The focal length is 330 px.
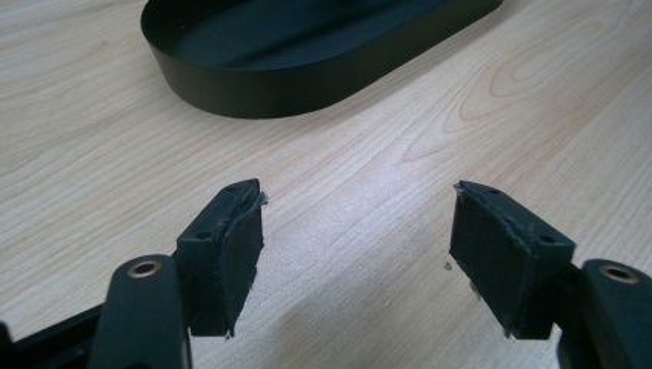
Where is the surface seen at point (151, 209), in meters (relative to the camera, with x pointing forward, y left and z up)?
(0.151, 0.079, -0.011)

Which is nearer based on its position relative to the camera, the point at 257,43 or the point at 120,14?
the point at 257,43

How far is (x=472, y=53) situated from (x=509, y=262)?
18.7 centimetres

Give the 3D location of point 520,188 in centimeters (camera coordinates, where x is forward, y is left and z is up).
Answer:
(15.2, -8.9, -0.2)

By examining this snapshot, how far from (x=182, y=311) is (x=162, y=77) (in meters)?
0.198

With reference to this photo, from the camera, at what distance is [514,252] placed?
72 millimetres

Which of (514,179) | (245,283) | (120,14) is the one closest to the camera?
(245,283)

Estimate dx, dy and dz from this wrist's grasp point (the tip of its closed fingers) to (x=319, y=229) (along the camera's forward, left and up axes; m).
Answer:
(0.029, 0.013, -0.012)

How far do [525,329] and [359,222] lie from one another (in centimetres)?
8.0

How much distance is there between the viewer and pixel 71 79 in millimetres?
215

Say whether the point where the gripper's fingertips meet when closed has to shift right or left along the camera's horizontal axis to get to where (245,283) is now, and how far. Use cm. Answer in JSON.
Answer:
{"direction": "left", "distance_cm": 3.0}

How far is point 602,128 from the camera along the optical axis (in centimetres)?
17.3

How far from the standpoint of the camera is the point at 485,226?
0.271 ft

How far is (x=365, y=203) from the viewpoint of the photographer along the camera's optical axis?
5.89 inches

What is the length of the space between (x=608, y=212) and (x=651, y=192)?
0.026m

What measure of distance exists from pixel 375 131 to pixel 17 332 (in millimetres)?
170

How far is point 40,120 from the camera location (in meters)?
0.191

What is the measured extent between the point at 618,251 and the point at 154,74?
0.261 metres

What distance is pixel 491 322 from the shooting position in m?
0.118

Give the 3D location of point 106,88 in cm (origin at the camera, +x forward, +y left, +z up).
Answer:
(20.8, 13.8, 6.1)

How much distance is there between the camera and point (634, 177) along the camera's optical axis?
0.503 feet

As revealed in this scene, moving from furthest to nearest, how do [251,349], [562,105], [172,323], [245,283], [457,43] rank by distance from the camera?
[457,43] > [562,105] > [251,349] > [245,283] > [172,323]

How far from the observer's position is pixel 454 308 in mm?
121

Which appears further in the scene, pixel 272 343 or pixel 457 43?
pixel 457 43

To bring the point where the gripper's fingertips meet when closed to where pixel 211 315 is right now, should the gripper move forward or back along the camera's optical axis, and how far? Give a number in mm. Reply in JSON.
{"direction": "back", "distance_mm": 41}

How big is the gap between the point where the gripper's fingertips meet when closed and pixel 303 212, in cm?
4.0

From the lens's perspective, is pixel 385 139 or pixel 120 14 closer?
pixel 385 139
